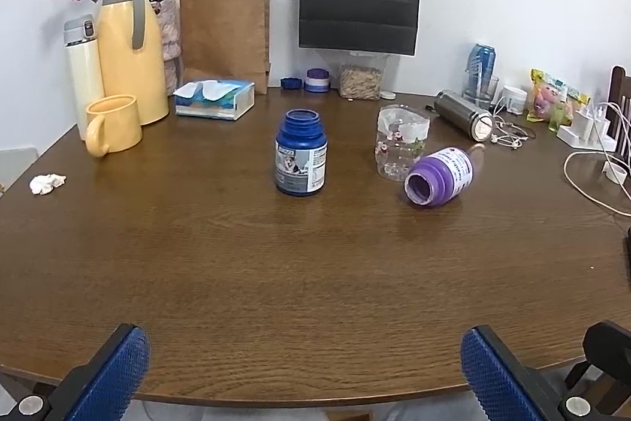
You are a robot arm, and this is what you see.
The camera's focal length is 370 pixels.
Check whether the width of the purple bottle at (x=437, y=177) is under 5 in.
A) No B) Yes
B
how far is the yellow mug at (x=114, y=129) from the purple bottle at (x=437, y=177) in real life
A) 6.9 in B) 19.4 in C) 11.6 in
B
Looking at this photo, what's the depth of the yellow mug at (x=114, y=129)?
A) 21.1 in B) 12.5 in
A
